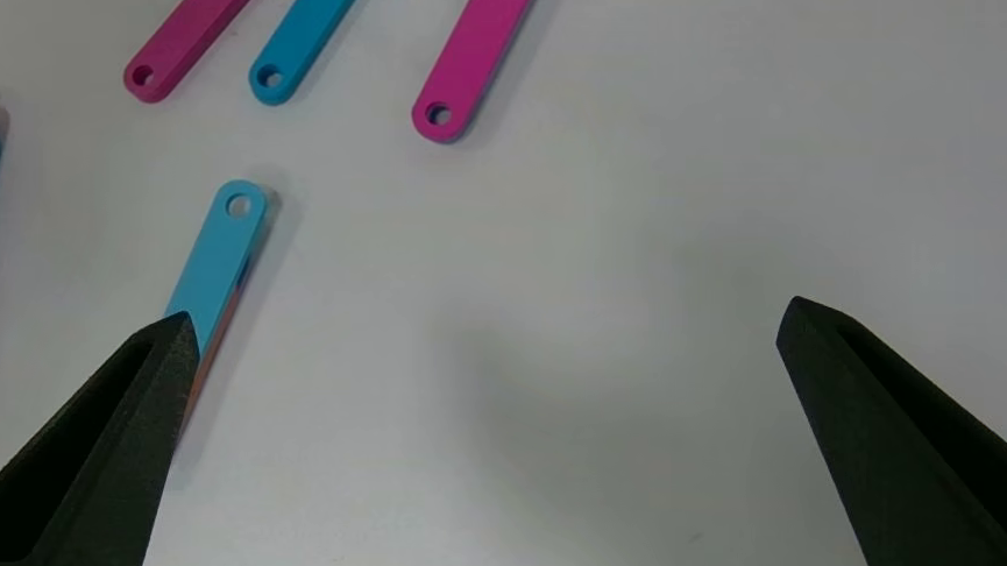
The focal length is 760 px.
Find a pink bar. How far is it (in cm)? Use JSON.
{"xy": [463, 98], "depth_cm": 27.2}
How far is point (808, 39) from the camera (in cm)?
27.2
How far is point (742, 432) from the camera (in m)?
0.251
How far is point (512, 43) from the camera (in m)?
0.287
